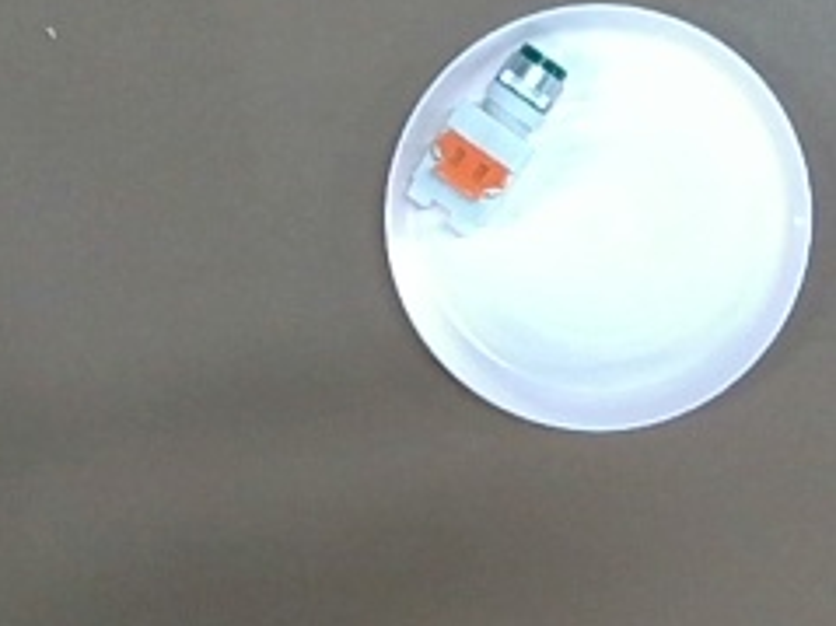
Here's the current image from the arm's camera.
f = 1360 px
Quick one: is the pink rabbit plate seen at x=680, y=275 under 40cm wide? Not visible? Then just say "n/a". n/a
